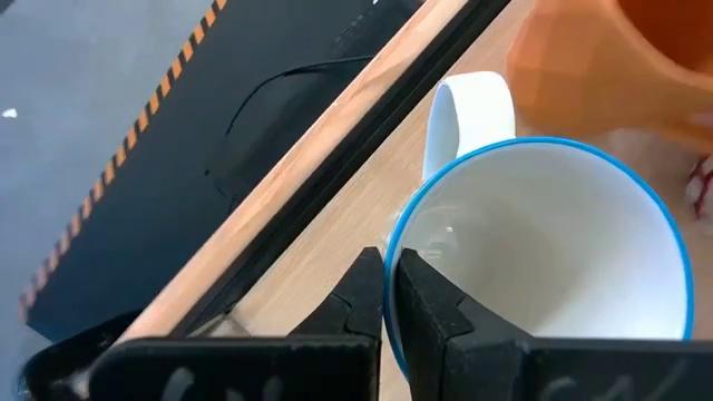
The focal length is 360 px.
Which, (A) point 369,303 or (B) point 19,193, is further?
(B) point 19,193

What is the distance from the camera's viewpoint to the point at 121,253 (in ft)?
3.522

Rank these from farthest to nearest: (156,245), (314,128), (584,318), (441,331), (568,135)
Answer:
(156,245)
(314,128)
(568,135)
(584,318)
(441,331)

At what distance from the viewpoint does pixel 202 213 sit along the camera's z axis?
105.4 cm

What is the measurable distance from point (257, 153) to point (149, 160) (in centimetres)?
64.3

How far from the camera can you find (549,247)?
12.1 centimetres

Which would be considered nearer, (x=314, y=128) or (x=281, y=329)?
(x=281, y=329)

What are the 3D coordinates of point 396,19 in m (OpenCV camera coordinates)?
(0.062, -0.307, 0.599)

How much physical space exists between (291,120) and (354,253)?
0.460 meters

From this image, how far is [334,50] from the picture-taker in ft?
2.028

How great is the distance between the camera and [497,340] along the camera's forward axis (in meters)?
0.058

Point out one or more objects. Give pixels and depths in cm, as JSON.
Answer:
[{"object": "handle", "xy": [474, 106], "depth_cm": 11.1}]

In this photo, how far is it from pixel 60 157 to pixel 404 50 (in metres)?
1.292

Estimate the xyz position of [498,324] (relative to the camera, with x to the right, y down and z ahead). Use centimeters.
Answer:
(2.5, 2.1, 6.4)

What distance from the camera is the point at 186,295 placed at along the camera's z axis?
23.8 centimetres

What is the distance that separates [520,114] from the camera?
8.05 inches

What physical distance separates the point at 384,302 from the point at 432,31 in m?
0.199

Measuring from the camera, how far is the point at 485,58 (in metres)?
0.202
